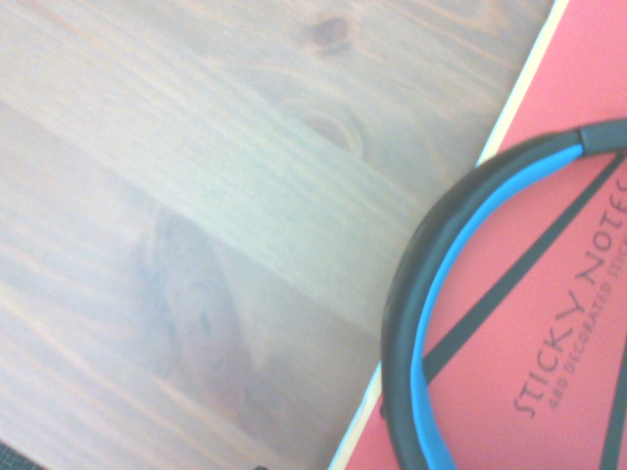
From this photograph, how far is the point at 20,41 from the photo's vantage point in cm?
19.1

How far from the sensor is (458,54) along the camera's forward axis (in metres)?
0.198

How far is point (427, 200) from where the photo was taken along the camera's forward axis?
195mm

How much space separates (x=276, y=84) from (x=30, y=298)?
0.103m

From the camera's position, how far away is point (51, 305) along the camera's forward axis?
0.188 metres

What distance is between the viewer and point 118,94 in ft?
0.629

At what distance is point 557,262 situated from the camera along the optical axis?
0.626ft

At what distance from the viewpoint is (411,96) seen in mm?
197

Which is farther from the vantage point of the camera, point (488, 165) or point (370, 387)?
point (370, 387)

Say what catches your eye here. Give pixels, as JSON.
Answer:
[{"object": "band", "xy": [400, 333]}]

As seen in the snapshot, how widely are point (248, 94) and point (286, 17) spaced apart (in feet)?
0.094

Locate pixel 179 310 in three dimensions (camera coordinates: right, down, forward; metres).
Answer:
(-0.043, 0.026, 0.189)

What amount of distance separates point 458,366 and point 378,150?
7.4 cm

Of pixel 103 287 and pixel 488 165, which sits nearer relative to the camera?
pixel 488 165

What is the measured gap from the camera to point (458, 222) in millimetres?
152

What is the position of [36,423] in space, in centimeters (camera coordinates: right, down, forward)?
(-8.6, 6.0, 18.6)

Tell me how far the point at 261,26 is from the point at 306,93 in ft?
0.086
